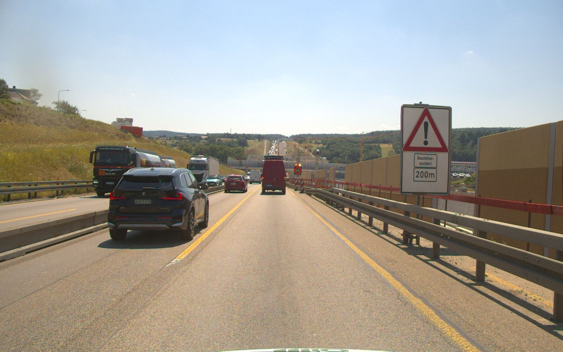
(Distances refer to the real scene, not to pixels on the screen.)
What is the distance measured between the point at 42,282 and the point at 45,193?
23.8 metres

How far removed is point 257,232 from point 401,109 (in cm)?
474

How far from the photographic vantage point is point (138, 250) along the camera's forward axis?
936 cm

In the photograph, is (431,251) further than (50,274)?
Yes

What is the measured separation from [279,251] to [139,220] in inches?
115

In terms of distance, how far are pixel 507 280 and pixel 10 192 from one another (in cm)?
2282

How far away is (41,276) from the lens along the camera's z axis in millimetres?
6991

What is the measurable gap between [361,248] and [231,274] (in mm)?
3692

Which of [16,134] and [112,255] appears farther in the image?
[16,134]

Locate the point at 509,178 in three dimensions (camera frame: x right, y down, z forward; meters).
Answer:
(7.65, 0.16, 16.20)

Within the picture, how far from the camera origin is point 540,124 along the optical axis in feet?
47.3

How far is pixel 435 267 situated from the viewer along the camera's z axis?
7990 mm

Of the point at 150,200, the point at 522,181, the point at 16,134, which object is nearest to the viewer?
the point at 150,200

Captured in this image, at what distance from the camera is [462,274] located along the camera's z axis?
7.57m

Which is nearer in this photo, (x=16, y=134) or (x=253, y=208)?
(x=253, y=208)

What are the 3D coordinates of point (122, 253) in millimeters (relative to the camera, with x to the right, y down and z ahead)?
(-3124, 1465, 9037)

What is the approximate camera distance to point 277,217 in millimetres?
17031

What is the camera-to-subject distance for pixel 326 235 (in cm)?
1218

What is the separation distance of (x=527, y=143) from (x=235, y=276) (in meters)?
11.9

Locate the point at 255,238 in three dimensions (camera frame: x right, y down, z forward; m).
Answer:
(-0.75, 1.50, 11.50)

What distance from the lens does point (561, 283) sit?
4.77m

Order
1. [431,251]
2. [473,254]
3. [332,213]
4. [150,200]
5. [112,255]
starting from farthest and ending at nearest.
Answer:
[332,213], [431,251], [150,200], [112,255], [473,254]

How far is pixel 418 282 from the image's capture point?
6.89 meters
